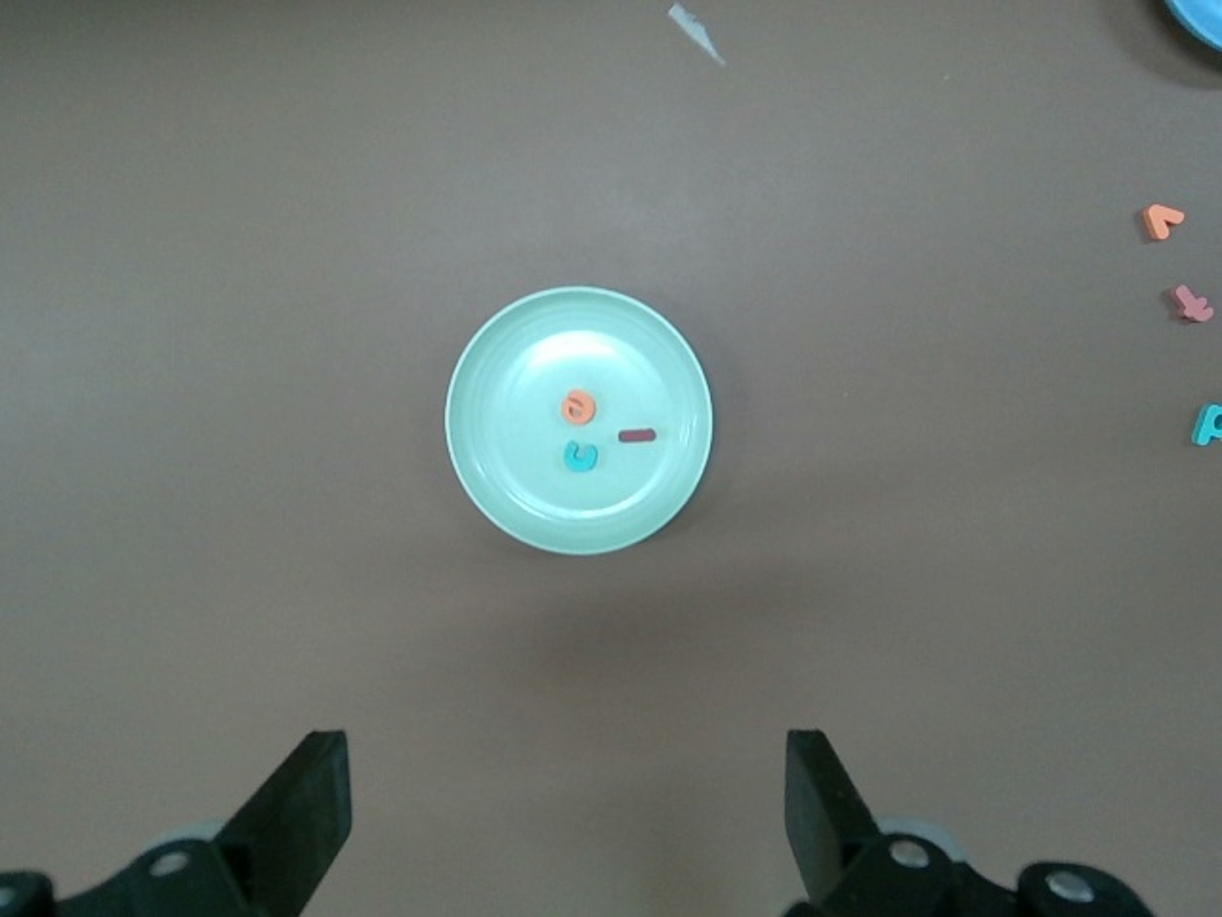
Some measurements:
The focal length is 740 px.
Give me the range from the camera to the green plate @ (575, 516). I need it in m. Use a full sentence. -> The range from the camera to the green plate @ (575, 516) is 0.573m.
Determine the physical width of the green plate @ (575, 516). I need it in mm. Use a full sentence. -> Side to side, the width of the green plate @ (575, 516) is about 198mm.
